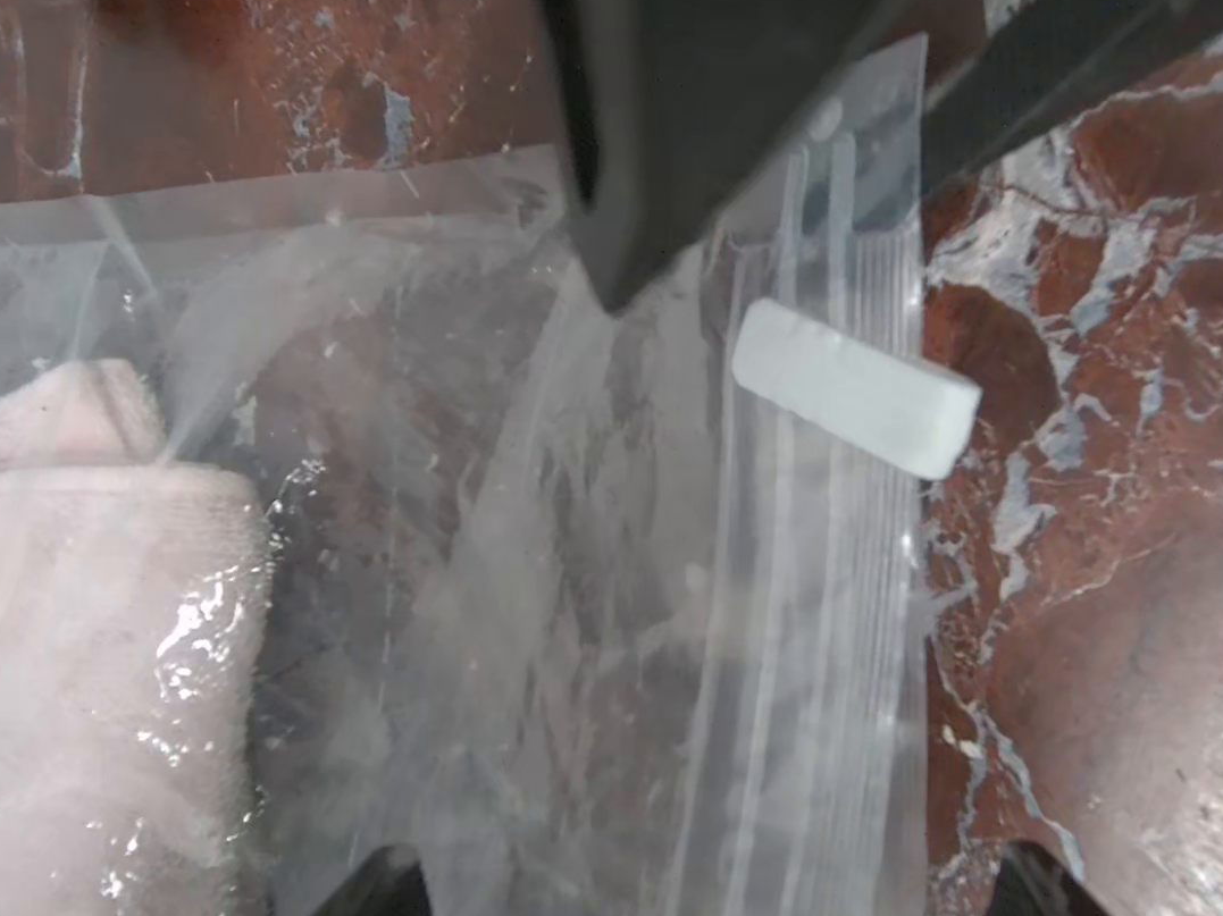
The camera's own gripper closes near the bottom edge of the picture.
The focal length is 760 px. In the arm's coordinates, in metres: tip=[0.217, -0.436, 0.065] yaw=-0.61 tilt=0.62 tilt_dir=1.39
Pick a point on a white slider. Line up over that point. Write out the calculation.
White slider: at (854, 406)
Where the gripper would land: (784, 756)
Gap right in the image ≈ 0.015 m
Gap up in the image ≈ 0.063 m
Image right, in the arm's axes = (cos(yaw), sin(yaw)) = (cos(-0.61), sin(-0.61)) = (0.820, -0.573)
Image up, in the arm's axes = (-sin(yaw), cos(yaw)) = (0.573, 0.820)
Move = gap right × image right + gap up × image up = 0.015 × (0.820, -0.573) + 0.063 × (0.573, 0.820) = (0.048, 0.043) m
New position = tip + move = (0.217, -0.436) + (0.048, 0.043) = (0.265, -0.393) m
Distance to move = √(0.048² + 0.043²) = 0.064 m
Lined up before the move (within 0.02 m)? 0.064 ≥ 0.02, so no
